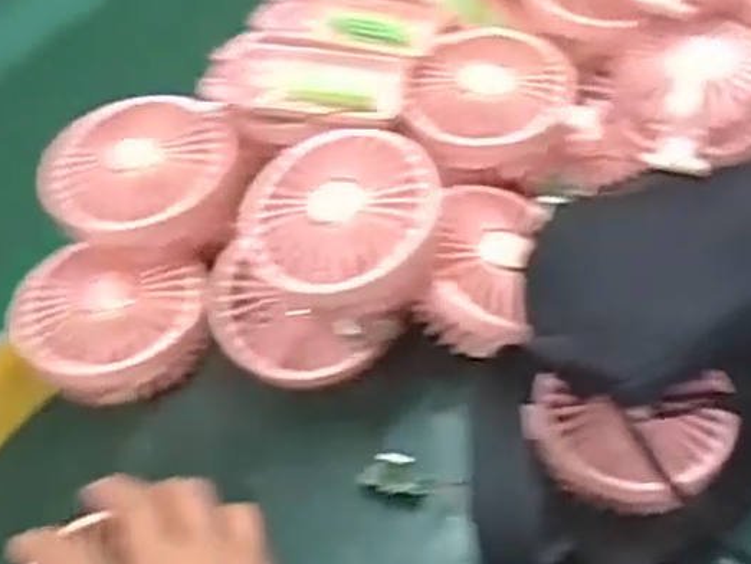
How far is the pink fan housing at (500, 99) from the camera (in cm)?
51.4
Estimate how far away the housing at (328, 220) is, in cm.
44.6
